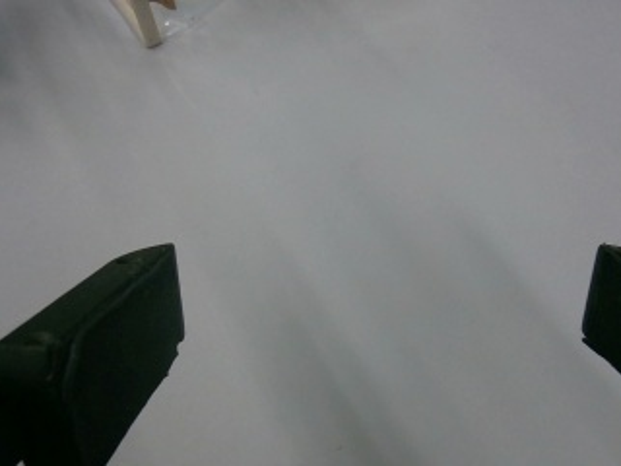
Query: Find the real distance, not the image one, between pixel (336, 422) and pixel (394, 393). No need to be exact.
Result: 3 centimetres
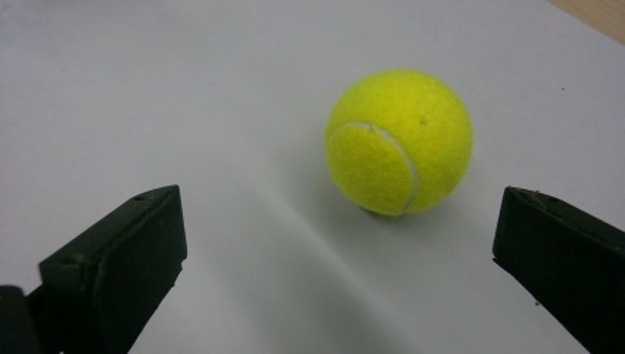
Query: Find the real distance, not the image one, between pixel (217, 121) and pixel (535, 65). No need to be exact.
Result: 22 centimetres
